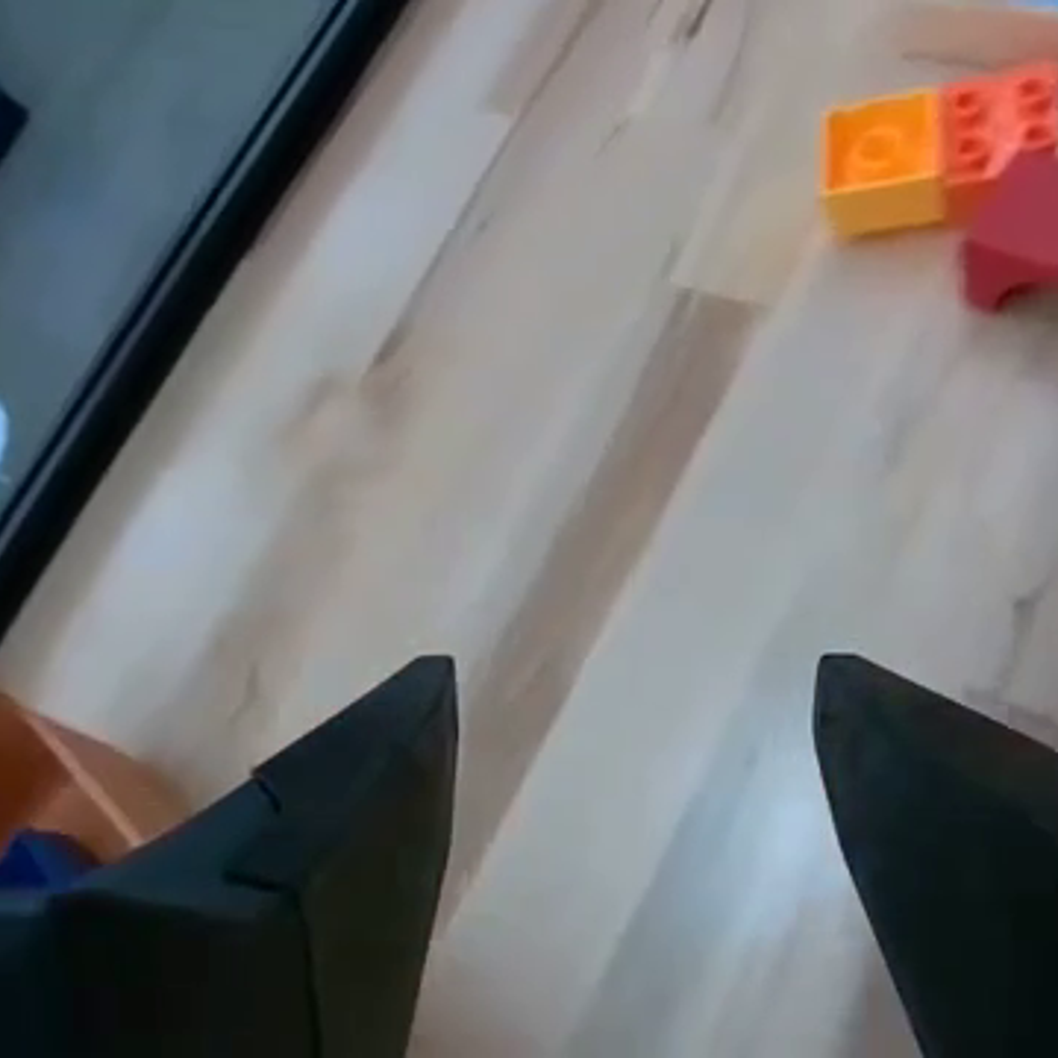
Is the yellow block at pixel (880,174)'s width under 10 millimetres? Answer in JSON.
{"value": false}
